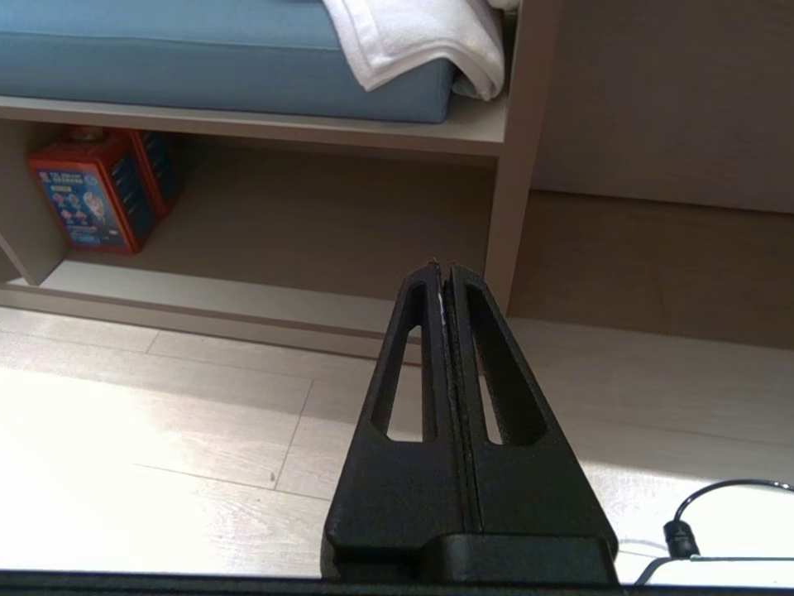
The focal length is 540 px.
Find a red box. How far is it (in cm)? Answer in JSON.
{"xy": [86, 170], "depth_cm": 89.2}
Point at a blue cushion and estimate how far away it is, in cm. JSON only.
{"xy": [215, 55], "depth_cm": 61.4}
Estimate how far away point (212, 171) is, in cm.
118.3
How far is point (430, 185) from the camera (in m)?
1.129
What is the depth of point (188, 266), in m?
0.989
